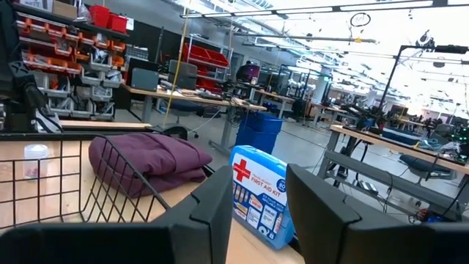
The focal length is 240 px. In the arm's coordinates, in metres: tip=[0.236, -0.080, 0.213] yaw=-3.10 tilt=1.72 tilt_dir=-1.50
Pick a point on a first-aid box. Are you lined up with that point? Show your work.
First-aid box: pixel (256, 194)
Where the gripper would land if it went straight down: below the picture
Gap right in the picture ≈ 0.055 m
Gap up in the picture ≈ 0.279 m
Picture right, in the arm's axes = (cos(yaw), sin(yaw)) = (cos(-3.10), sin(-3.10)) = (-0.999, -0.042)
Picture up, in the arm's axes = (-sin(yaw), cos(yaw)) = (0.042, -0.999)
Move = gap right × picture right + gap up × picture up = 0.055 × (-0.999, -0.042) + 0.279 × (0.042, -0.999) = (-0.043, -0.281) m
Target = tip + move = (0.236, -0.080) + (-0.043, -0.281) = (0.193, -0.361) m
Length of the move = √((-0.043)² + (-0.281)²) = 0.284 m
Lined up (within 0.02 m)? 0.284 ≥ 0.02, so no
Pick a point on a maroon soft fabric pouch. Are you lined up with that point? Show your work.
Maroon soft fabric pouch: pixel (149, 165)
Where the gripper would land if it went straight down: below the picture
Gap right in the picture ≈ -0.146 m
Gap up in the picture ≈ 0.320 m
Picture right, in the arm's axes = (cos(yaw), sin(yaw)) = (cos(-3.10), sin(-3.10)) = (-0.999, -0.042)
Picture up, in the arm's axes = (-sin(yaw), cos(yaw)) = (0.042, -0.999)
Move = gap right × picture right + gap up × picture up = -0.146 × (-0.999, -0.042) + 0.320 × (0.042, -0.999) = (0.159, -0.314) m
Target = tip + move = (0.236, -0.080) + (0.159, -0.314) = (0.395, -0.394) m
Length of the move = √(0.159² + (-0.314)²) = 0.352 m
Lined up (within 0.02 m)? 0.352 ≥ 0.02, so no
